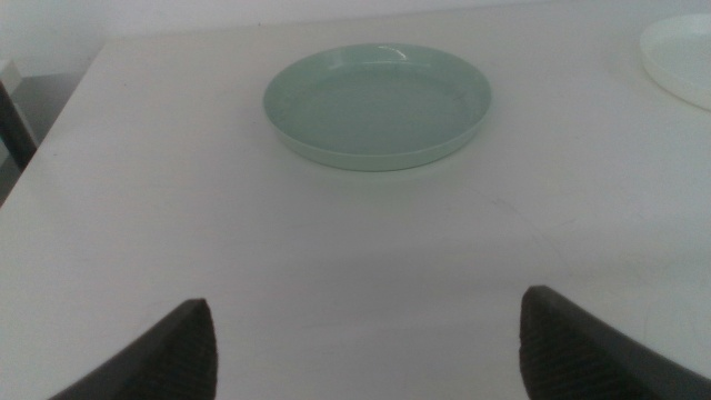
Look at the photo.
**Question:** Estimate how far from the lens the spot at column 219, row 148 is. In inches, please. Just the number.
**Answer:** 15.7

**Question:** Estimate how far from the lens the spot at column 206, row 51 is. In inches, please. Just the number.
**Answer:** 21.4

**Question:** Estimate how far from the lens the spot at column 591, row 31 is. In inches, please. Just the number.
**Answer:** 21.0

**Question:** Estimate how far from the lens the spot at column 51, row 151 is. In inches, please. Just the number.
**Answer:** 16.0

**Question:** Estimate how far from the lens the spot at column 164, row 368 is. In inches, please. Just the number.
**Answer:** 3.6

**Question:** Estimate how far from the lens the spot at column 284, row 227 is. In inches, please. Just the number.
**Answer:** 12.7

